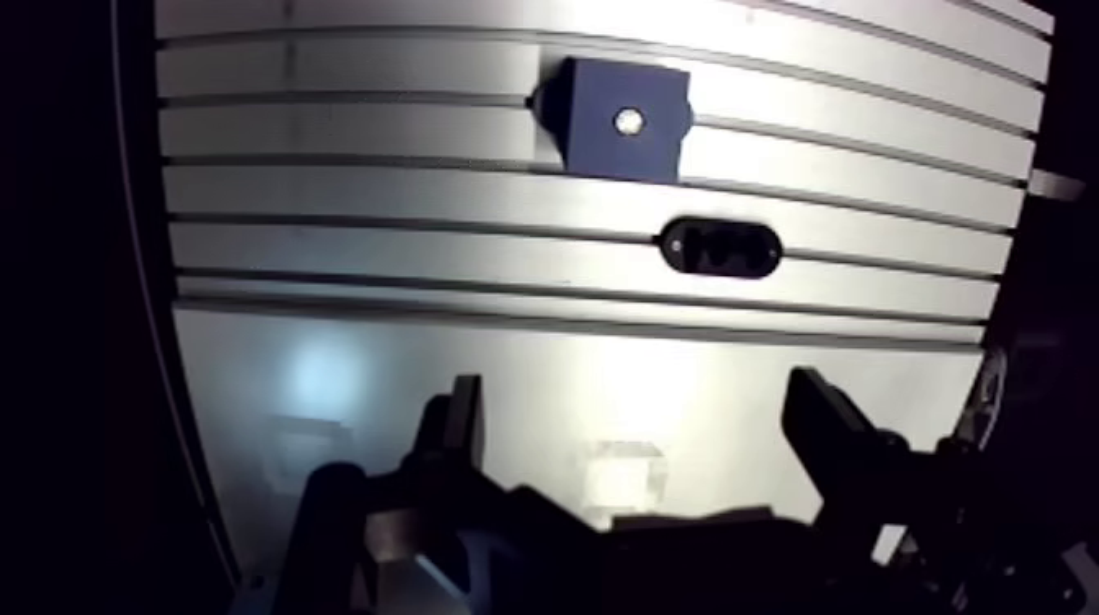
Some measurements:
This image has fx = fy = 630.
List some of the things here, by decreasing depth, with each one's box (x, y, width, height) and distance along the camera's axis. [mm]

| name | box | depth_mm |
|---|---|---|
| black oval plastic part | [657, 218, 126, 62] | 480 |
| dark blue box | [541, 57, 151, 126] | 378 |

